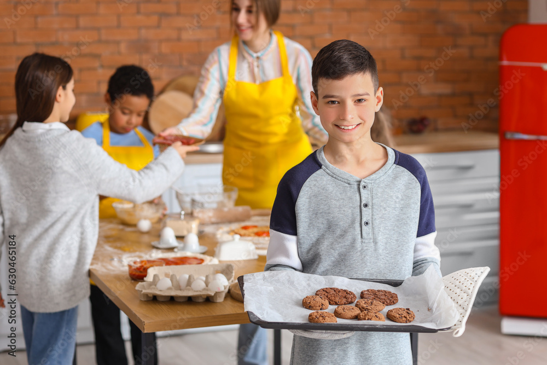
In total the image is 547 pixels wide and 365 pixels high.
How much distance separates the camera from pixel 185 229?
203cm

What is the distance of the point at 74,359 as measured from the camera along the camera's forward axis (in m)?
2.09

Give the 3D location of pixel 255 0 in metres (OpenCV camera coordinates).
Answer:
(-0.07, -0.67, 2.18)

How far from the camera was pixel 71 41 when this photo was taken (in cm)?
337

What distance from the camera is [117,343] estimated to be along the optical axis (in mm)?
2158

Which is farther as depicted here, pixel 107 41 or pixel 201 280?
pixel 107 41

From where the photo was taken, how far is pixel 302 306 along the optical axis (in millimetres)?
1094

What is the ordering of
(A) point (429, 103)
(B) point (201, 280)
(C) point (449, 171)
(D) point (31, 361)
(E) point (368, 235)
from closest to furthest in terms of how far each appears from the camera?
(E) point (368, 235) → (B) point (201, 280) → (D) point (31, 361) → (C) point (449, 171) → (A) point (429, 103)

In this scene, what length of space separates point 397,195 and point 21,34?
2.79 metres

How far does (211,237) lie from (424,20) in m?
2.61

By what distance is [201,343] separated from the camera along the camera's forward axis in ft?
9.84

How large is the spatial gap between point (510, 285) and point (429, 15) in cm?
191

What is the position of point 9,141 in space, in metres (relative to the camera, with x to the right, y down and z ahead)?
(-0.81, -0.13, 1.82)

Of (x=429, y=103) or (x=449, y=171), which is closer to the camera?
(x=449, y=171)

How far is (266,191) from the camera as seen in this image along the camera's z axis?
2.50m

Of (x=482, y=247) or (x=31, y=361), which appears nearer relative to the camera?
(x=31, y=361)

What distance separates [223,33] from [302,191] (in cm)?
263

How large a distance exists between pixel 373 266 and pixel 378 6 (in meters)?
3.04

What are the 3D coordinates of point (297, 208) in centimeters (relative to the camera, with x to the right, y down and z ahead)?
(5, 5, 116)

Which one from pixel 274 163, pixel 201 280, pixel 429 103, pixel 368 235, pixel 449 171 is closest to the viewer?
pixel 368 235

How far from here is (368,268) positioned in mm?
1171

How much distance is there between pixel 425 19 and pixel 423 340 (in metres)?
2.15

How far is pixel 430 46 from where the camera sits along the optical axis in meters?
4.02
